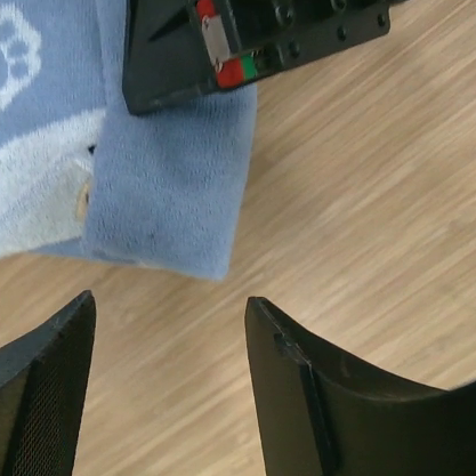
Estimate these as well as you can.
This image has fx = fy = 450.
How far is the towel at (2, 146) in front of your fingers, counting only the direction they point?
80 mm.
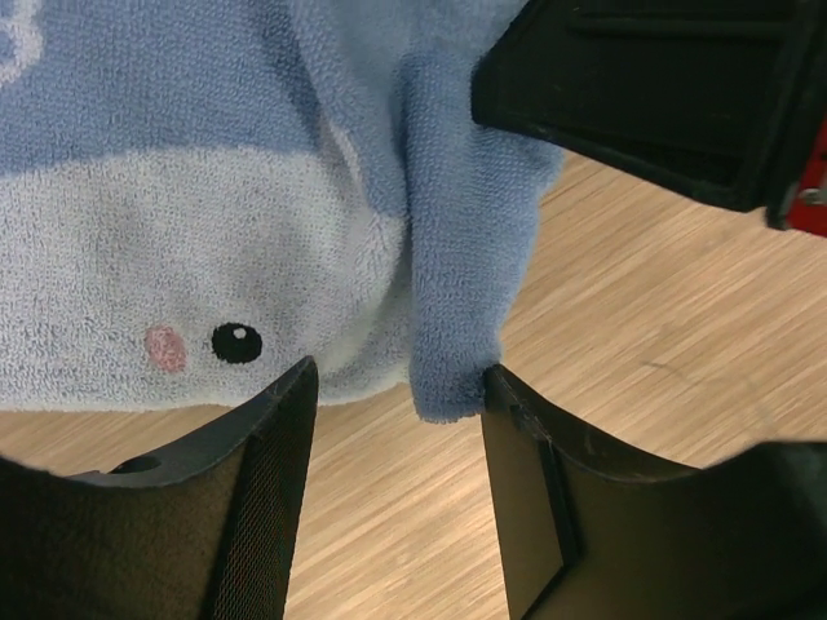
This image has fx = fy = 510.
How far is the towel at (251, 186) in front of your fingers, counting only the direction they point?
29 mm.
